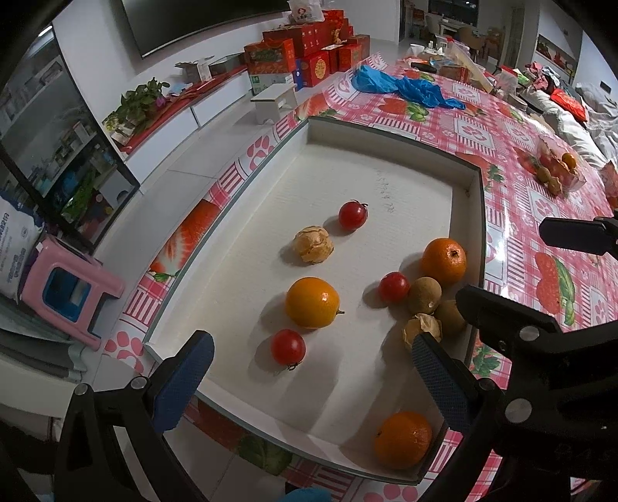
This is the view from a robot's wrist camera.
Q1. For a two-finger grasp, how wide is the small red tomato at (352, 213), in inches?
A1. I'd say 0.9 inches.

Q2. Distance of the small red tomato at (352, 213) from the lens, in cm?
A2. It's roughly 18.9 centimetres from the lens.

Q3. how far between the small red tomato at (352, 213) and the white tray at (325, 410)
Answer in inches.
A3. The distance is about 6.0 inches.

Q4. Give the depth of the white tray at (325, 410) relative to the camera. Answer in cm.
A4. The white tray at (325, 410) sits about 14.1 centimetres away.

